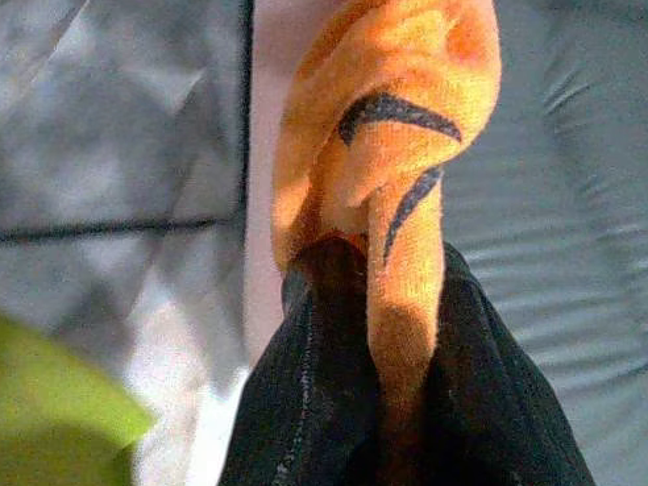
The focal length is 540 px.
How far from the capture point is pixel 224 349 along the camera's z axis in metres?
0.84

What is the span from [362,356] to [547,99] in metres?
0.60

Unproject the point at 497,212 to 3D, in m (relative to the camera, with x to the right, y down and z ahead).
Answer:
(0.161, -0.028, 0.491)

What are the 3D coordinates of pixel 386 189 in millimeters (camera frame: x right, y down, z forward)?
(7, -6, 63)

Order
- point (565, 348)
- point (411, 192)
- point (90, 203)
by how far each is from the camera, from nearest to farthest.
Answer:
point (411, 192) < point (565, 348) < point (90, 203)

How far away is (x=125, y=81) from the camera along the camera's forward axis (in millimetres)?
972

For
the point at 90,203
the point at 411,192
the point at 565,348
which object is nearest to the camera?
the point at 411,192

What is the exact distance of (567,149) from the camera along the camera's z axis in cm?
56.5

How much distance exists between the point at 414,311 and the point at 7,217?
948 millimetres

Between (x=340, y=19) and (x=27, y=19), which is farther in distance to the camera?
(x=27, y=19)

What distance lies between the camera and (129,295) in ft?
2.79

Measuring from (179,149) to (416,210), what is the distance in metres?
0.94

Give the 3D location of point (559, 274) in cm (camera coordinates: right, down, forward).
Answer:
(21.7, 2.9, 48.8)

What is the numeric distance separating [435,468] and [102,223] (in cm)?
90.0

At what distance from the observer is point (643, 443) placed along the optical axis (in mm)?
437

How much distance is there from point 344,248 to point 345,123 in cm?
1.8

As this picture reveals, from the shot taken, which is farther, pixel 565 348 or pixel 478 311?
pixel 565 348

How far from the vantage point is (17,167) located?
87.9 cm

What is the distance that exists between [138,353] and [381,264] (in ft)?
2.72

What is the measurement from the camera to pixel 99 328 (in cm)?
82.7

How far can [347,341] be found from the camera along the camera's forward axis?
63mm

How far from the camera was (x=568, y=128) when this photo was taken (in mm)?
576

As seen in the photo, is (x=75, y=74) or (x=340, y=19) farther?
(x=75, y=74)
